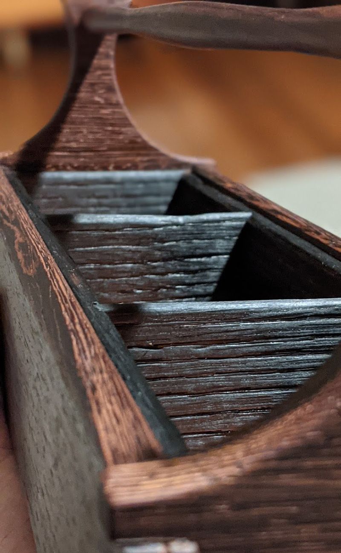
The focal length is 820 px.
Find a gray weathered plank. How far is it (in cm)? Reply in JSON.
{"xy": [150, 254], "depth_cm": 18.6}
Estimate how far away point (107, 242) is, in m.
0.183
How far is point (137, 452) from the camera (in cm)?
10.9
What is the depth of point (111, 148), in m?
0.228
